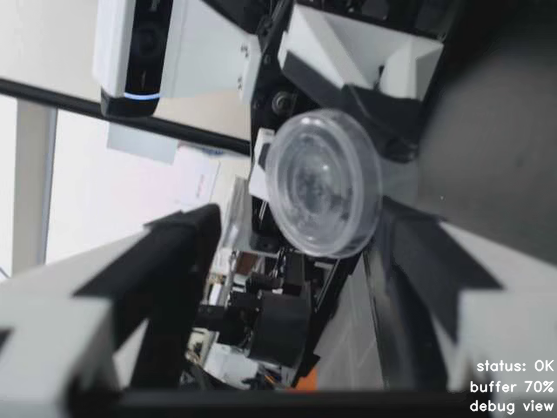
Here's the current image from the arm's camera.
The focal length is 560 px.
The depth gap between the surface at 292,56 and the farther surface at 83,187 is four hundred three centimetres.
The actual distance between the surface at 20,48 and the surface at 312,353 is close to sixty-seven centimetres.
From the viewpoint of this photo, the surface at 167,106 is eighty-five centimetres away.
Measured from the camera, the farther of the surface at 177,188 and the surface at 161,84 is the surface at 177,188.
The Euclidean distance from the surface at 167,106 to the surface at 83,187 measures three hundred sixty-four centimetres.
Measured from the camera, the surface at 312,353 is eighty-two centimetres away.
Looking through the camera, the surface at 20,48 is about eighty-nine centimetres away.
